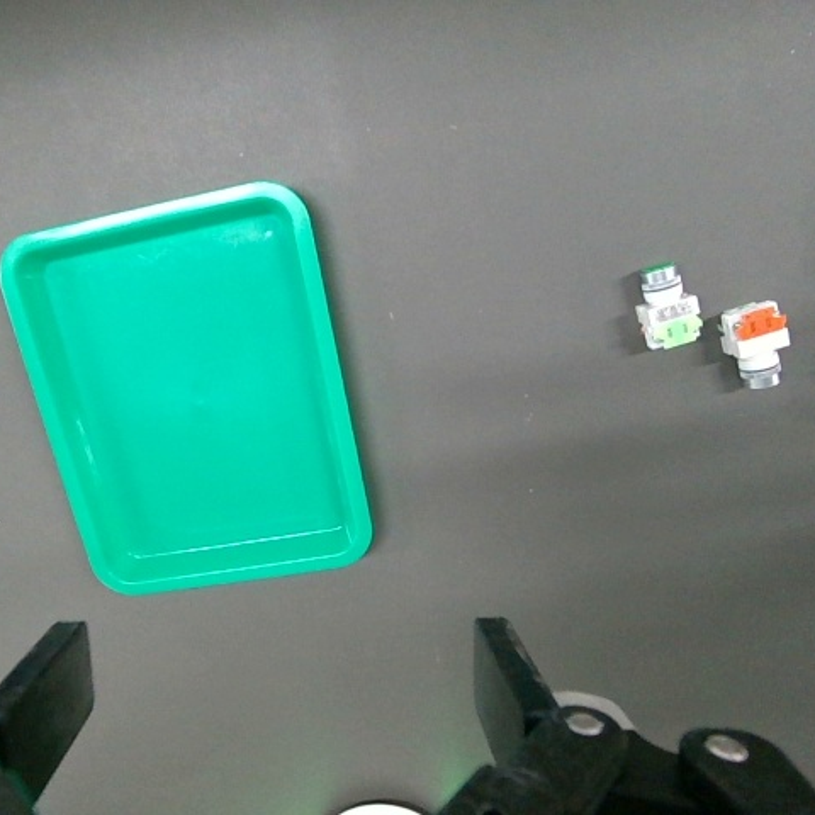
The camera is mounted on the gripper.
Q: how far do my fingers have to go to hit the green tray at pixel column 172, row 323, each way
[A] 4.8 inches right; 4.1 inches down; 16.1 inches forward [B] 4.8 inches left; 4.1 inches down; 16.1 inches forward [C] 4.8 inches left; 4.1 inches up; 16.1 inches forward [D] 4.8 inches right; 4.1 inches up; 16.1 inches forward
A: C
